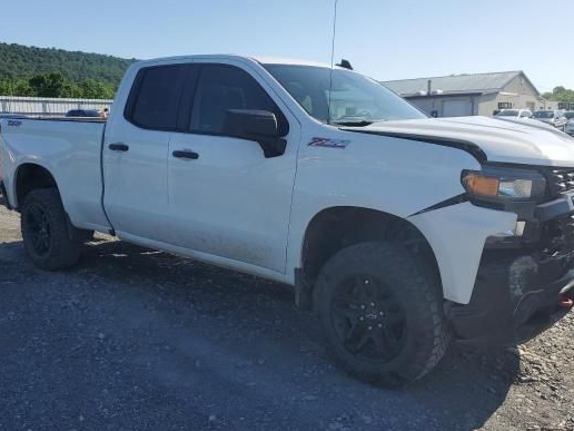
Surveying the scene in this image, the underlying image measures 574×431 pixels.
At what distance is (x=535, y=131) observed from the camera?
3.71 m

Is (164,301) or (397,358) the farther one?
(164,301)

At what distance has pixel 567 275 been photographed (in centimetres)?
332

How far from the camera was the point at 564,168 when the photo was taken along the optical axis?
11.1ft

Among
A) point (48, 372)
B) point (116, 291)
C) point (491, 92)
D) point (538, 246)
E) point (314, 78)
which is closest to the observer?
point (538, 246)

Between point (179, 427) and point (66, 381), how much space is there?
941mm

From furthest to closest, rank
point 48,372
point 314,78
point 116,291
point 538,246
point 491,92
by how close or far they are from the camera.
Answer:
1. point 491,92
2. point 116,291
3. point 314,78
4. point 48,372
5. point 538,246

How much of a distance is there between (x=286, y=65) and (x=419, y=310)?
2217mm

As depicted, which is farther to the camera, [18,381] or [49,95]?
[49,95]

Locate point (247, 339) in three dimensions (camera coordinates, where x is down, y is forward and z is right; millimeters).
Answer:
(908, 4364, -290)

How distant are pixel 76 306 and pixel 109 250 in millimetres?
1996

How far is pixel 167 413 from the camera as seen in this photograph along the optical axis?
3.30m

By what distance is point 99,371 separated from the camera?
3812 millimetres

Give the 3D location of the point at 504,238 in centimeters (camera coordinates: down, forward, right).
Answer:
(12, 302, 112)

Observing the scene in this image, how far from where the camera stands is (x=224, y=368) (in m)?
3.89

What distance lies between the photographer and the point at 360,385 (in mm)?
3642

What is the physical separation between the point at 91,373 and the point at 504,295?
2.54m

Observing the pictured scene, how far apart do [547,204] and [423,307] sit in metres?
0.87

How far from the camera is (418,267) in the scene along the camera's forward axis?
3.35 metres

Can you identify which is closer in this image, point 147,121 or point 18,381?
point 18,381

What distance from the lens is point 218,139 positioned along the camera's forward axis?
14.2ft

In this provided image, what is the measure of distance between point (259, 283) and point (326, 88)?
6.78 feet

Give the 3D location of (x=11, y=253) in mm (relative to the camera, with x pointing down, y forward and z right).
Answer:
(430, 6809, -3131)
